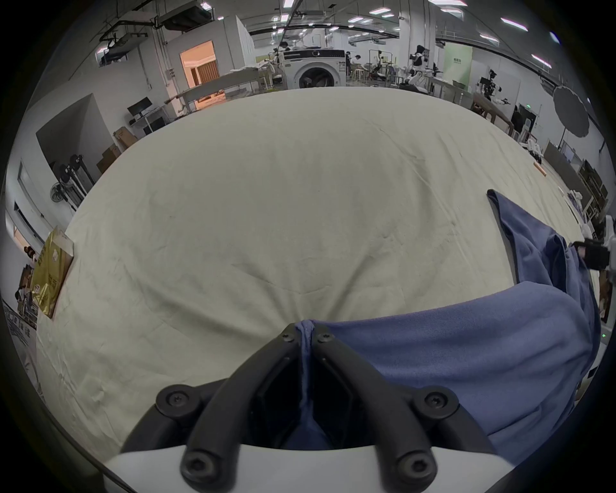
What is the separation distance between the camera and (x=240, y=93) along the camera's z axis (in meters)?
4.230
